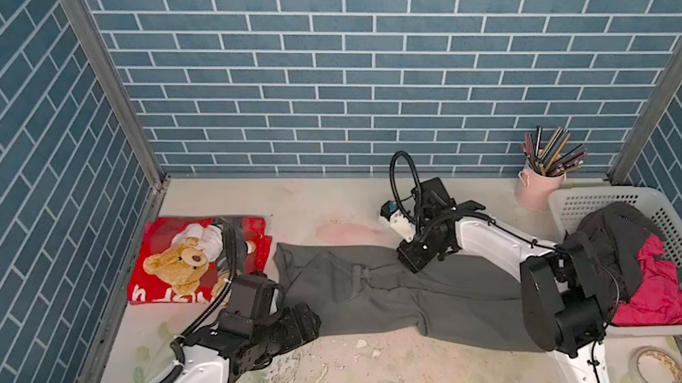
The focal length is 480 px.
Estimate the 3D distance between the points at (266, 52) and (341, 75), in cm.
16.3
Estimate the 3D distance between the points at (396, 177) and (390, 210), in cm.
7.3
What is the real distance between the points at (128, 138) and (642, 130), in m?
1.215
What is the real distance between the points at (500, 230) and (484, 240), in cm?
2.8
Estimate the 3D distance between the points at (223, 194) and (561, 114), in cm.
83.4
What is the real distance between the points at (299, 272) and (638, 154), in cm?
87.3
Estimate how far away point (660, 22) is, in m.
0.961
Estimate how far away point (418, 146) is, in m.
1.200
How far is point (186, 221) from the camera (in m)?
1.075
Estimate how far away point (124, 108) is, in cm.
107.8
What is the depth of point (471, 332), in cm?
97.7
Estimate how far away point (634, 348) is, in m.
0.934
